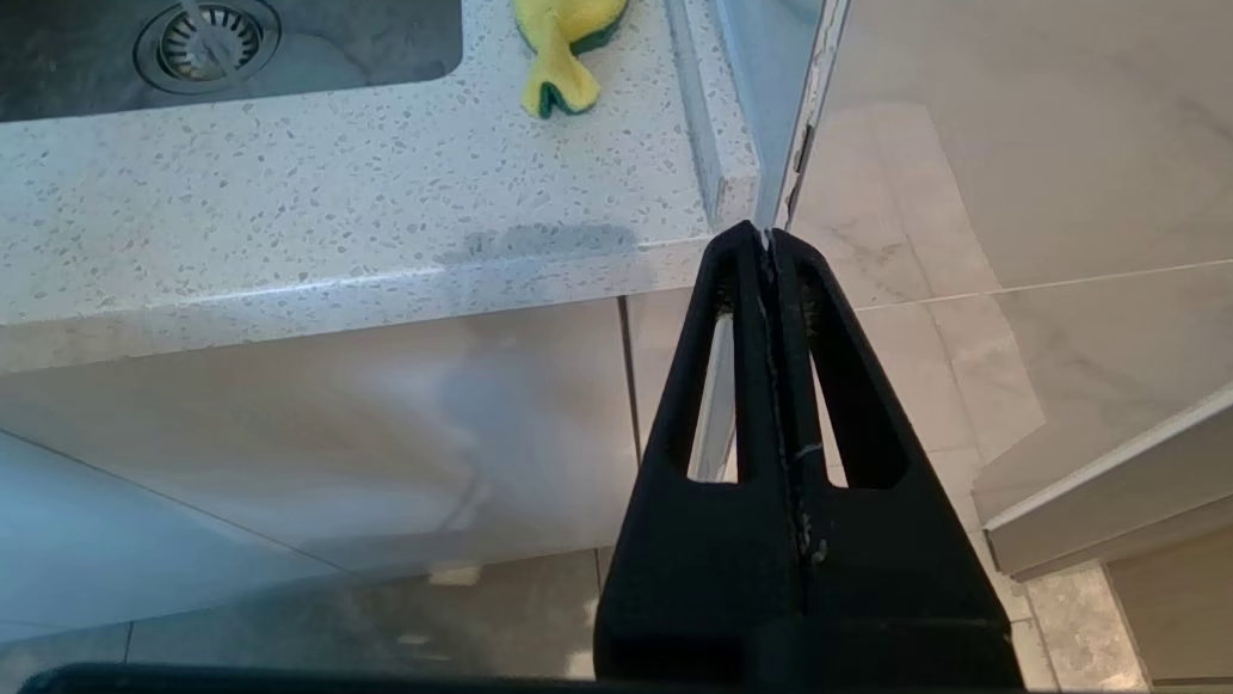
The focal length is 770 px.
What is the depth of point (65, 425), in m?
0.401
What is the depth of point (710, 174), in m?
0.316
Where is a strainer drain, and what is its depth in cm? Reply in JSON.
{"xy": [239, 35], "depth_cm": 63.3}
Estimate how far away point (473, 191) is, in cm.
32.5
